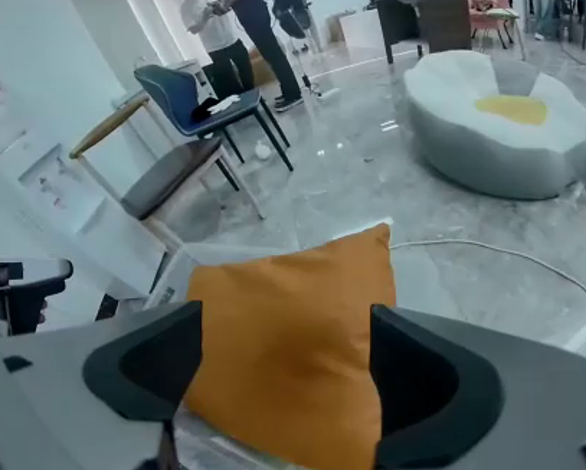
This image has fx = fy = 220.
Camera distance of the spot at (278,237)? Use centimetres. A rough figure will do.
I'd say 86 cm.
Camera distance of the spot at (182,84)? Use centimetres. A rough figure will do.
I'd say 88 cm.
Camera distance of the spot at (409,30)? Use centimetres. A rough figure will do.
I'd say 145 cm.
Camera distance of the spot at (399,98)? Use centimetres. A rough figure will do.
I'd say 123 cm.
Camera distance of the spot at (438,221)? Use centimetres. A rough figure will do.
I'd say 66 cm.
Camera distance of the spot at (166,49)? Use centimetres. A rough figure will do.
I'd say 207 cm.
